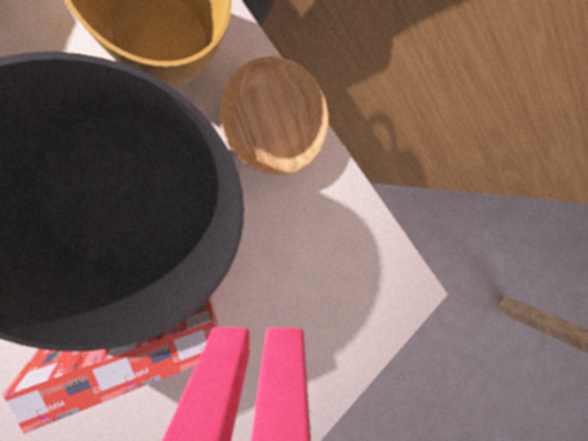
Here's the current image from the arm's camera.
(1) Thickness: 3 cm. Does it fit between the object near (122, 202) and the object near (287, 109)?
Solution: No
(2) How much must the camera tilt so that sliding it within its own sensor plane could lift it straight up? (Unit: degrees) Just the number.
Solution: 67
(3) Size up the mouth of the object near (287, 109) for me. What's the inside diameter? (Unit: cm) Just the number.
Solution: 11
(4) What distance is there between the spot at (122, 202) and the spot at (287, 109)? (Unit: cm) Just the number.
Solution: 19
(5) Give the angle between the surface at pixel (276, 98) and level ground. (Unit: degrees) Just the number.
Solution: 0
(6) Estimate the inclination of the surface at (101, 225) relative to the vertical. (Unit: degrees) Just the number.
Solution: 90
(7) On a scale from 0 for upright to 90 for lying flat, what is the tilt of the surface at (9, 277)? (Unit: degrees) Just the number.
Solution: 2
